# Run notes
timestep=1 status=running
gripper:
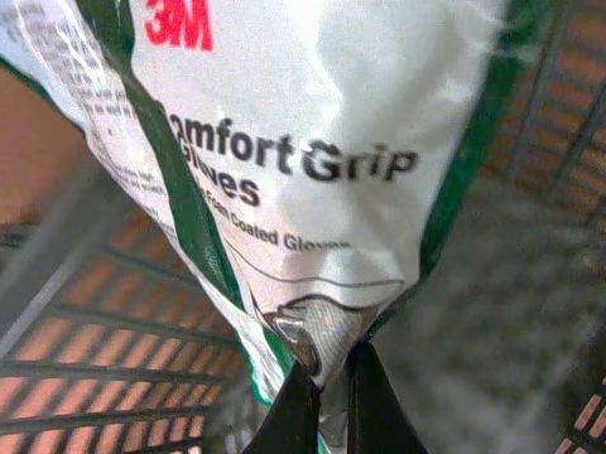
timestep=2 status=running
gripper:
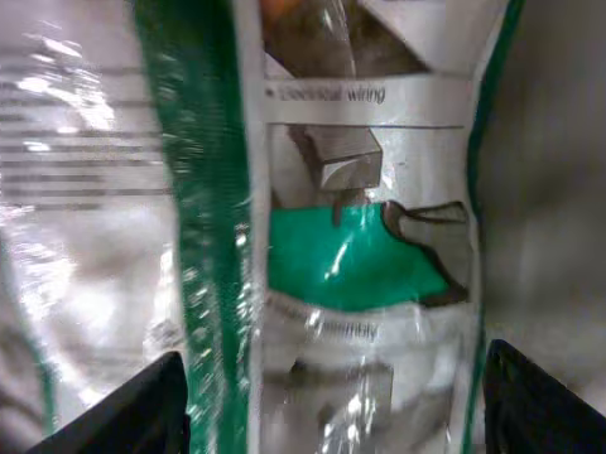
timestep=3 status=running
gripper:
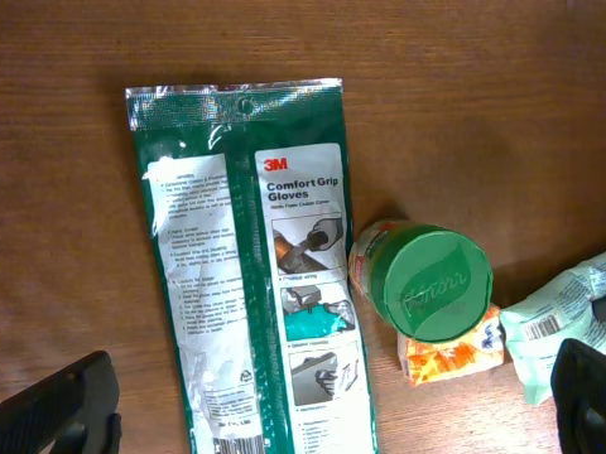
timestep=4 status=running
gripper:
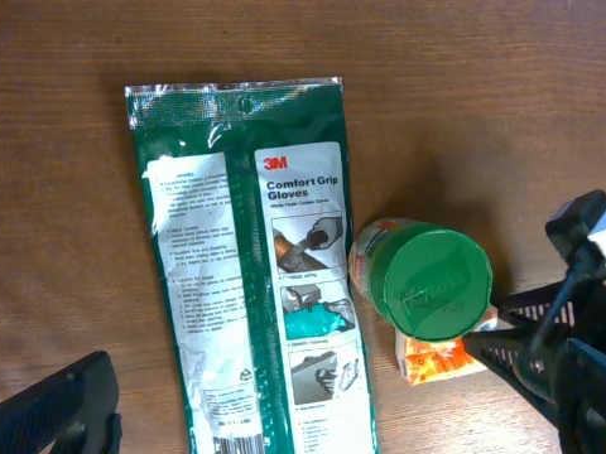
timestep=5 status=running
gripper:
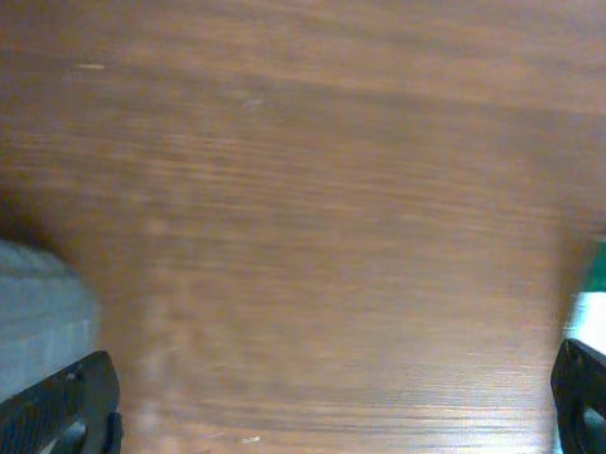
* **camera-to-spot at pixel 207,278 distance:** 31.5 cm
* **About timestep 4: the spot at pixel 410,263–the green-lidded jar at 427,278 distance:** 1.3 cm
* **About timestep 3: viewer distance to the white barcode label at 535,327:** 29.6 cm
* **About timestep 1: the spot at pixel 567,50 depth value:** 20.9 cm
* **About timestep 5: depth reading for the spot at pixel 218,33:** 33.0 cm
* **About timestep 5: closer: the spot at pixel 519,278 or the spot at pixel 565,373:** the spot at pixel 565,373
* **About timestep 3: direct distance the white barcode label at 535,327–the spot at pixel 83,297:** 32.4 cm
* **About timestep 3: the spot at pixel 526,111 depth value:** 30.9 cm
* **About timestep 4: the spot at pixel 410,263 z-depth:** 22.1 cm
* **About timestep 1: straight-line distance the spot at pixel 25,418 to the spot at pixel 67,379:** 2.6 cm
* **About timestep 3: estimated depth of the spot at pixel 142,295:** 28.8 cm
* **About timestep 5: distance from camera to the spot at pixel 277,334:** 31.2 cm
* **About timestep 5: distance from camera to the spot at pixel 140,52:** 32.9 cm
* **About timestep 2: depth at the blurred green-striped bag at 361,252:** 9.0 cm
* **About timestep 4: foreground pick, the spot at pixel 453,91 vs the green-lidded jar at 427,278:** the green-lidded jar at 427,278
